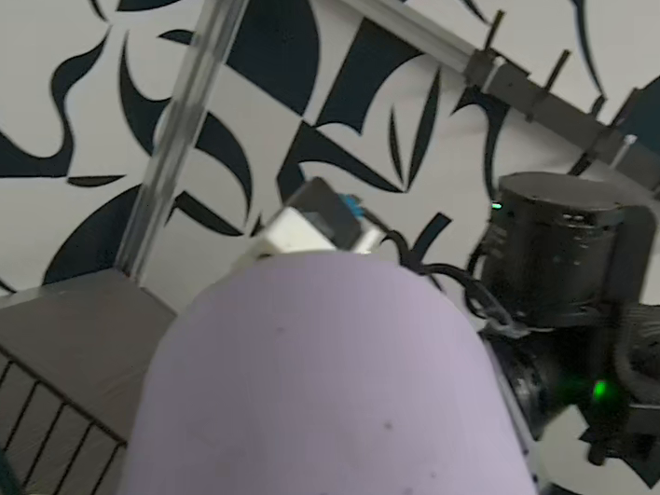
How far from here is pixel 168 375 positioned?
0.344 ft

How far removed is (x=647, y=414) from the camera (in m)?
0.281

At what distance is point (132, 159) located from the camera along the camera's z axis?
0.860 meters

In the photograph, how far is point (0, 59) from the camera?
0.613 metres

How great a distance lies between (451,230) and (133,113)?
16.57 inches

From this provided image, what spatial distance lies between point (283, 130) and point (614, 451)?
0.629 metres

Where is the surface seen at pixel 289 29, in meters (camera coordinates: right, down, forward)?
(-0.051, -0.249, 0.827)

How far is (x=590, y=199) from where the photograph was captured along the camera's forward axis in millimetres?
278

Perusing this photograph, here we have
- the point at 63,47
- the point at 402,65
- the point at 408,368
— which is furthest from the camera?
the point at 402,65

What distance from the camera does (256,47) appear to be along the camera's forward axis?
0.846 m

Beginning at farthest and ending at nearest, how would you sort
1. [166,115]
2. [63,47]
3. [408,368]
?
[166,115], [63,47], [408,368]

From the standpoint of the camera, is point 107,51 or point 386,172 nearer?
point 107,51

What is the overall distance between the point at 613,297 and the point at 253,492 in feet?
0.848

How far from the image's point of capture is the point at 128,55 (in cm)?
75.9

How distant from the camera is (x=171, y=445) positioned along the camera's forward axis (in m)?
0.090

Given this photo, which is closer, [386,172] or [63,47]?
[63,47]

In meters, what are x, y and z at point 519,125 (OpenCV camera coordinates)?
(0.215, -0.124, 0.734)

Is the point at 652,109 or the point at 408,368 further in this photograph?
the point at 652,109

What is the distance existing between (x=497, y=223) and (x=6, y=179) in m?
0.576

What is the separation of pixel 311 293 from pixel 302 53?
2.459 ft

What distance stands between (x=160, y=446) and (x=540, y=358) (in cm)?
24.2

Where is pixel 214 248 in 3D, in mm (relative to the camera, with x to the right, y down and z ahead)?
(-165, 5, 907)

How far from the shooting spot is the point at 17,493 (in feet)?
1.298
